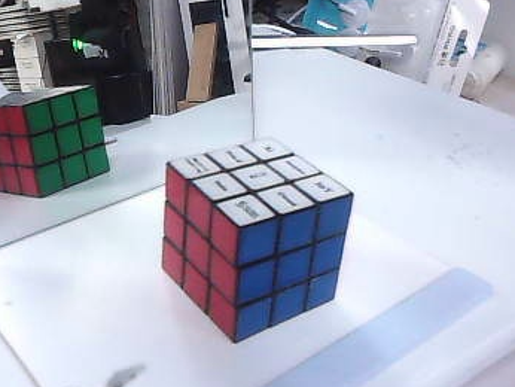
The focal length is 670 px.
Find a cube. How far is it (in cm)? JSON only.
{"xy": [253, 216], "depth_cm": 25.4}
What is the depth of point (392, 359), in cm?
26.8
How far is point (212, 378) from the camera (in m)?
0.256
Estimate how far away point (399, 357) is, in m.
0.269
